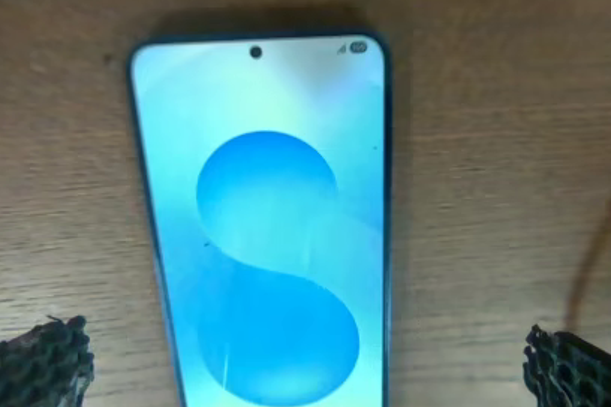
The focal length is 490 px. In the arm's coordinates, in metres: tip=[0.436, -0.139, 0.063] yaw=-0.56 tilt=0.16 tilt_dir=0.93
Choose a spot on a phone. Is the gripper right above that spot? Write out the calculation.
Phone: at (262, 108)
Where the gripper would land: (312, 234)
Offset right in the image ≈ -0.014 m
Offset up in the image ≈ 0.040 m
Image right, in the arm's axes = (cos(yaw), sin(yaw)) = (cos(-0.56), sin(-0.56)) = (0.847, -0.531)
Image up, in the arm's axes = (-sin(yaw), cos(yaw)) = (0.531, 0.847)
Move = offset right * image right + offset up * image up = -0.014 * (0.847, -0.531) + 0.040 * (0.531, 0.847) = (0.009, 0.041) m
Target = tip + move = (0.436, -0.139) + (0.009, 0.041) = (0.445, -0.098) m
Length of the move = sqrt(0.009^2 + 0.041^2) = 0.042 m
Lined up (within 0.02 m)? 0.042 >= 0.02, so no
